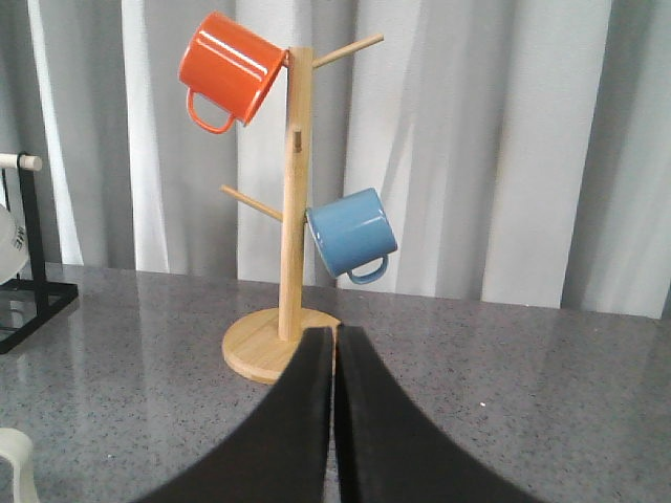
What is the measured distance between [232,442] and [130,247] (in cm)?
69.0

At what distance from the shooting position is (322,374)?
0.298ft

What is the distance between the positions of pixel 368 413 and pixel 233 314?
52.3 centimetres

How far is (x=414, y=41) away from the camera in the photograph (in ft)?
1.800

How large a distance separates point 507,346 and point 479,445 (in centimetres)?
16.9

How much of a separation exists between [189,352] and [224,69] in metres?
0.270

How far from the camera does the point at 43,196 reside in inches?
26.54

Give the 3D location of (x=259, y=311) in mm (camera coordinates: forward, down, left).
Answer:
(567, 79, 88)

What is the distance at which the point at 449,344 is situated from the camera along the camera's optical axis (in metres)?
0.551

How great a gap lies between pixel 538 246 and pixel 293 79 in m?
0.365

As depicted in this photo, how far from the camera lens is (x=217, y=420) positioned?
41.7 centimetres

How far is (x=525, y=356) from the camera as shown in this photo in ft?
1.761

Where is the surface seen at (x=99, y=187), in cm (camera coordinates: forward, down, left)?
(68.1, -7.1, 31.6)

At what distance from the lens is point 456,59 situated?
0.560 metres

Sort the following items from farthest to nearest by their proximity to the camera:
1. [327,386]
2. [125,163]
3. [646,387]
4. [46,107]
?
[125,163] > [46,107] > [646,387] > [327,386]

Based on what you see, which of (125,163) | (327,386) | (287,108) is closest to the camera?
(327,386)

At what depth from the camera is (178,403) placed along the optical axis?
434 mm

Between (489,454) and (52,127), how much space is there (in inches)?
23.49

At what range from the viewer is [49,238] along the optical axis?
27.27 inches

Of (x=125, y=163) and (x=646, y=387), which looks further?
(x=125, y=163)

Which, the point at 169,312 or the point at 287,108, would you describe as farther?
the point at 169,312

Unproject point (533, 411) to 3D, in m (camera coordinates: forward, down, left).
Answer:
(0.453, 0.150, -0.170)

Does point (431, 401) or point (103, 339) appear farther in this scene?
point (103, 339)
